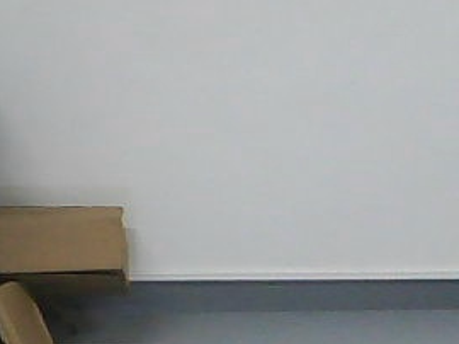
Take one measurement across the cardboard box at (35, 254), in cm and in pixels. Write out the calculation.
Actual span: about 23.3 cm
Edges: (35, 208), (35, 292)
Span in pixels = 292 - 208 = 84 px
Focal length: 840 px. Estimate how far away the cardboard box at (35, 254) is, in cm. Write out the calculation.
Depth = focal length * actual span / span in pixels = 840 * 23.3 / 84 = 233.0 cm
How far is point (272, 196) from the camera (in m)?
2.48
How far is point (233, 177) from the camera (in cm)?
245.5
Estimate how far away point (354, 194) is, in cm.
247.7
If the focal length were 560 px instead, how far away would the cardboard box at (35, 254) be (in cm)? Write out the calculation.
Depth = focal length * actual span / span in pixels = 560 * 23.3 / 84 = 155.3 cm
